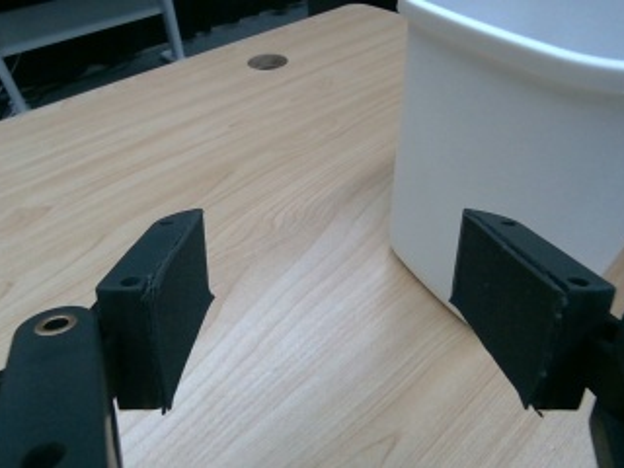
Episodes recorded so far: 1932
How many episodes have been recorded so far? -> 1932 episodes
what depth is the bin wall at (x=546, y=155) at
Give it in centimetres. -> About 15.5 centimetres.
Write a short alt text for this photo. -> Open black gripper beside a white container on a table
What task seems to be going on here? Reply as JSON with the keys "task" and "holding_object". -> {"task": "gripper positioned near a white container, possibly to grasp it", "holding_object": false}
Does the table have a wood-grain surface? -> Yes, it does.
